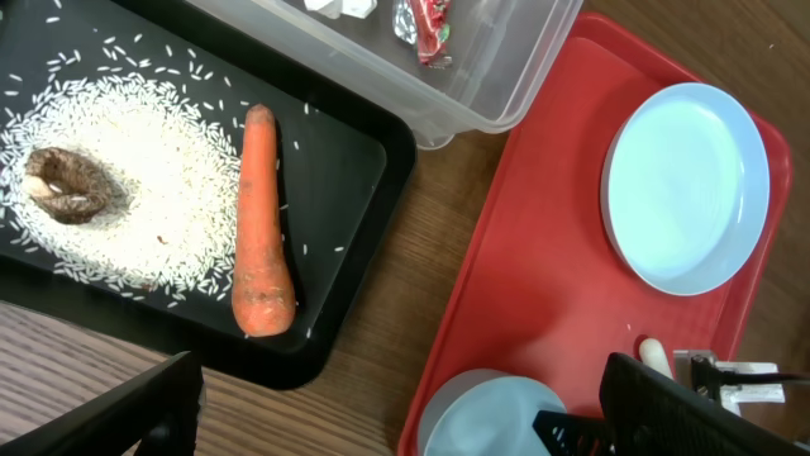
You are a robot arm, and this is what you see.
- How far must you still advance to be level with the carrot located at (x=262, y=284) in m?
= 0.136
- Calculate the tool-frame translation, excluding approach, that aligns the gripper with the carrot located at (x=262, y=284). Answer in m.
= left by 0.086, down by 0.066
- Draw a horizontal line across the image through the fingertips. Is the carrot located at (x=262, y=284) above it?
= yes
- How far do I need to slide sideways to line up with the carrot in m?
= left by 0.086
